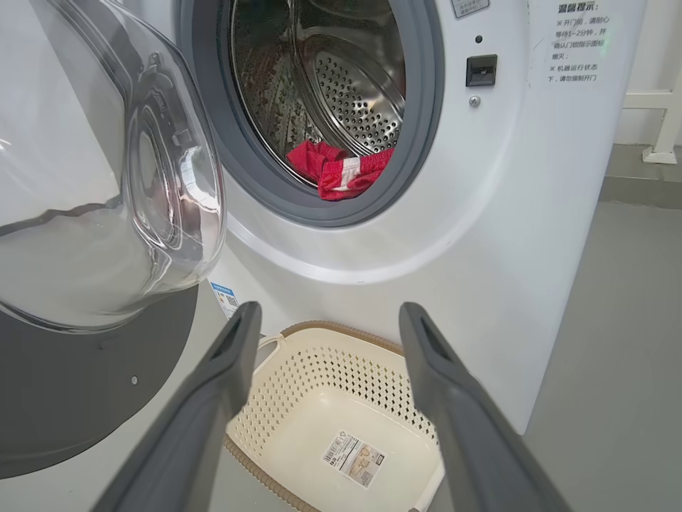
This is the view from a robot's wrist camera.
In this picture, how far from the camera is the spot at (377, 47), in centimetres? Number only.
58.9
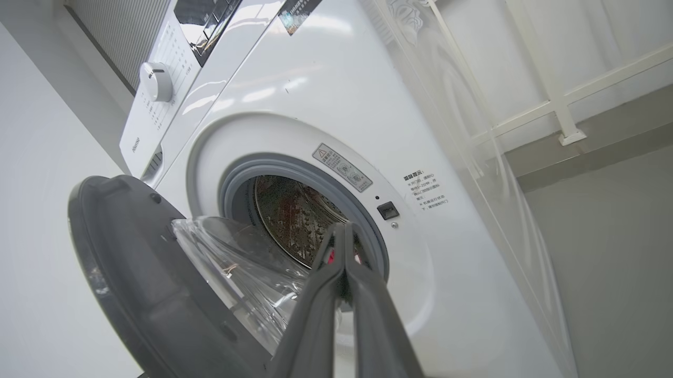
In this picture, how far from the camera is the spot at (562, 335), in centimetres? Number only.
40.4
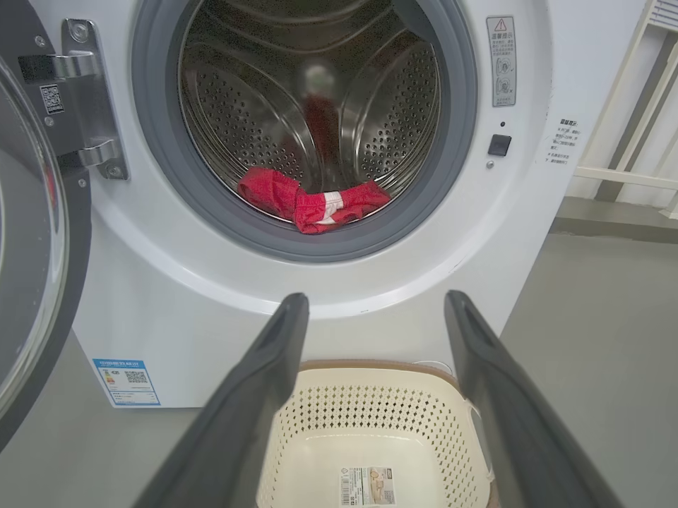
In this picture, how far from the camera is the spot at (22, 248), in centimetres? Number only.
26.1
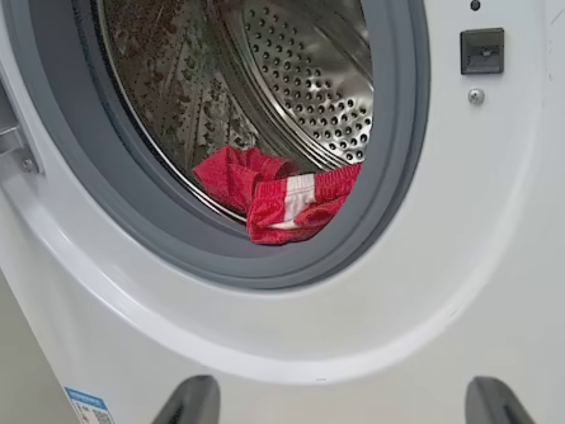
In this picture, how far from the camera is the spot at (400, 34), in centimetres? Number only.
33.8
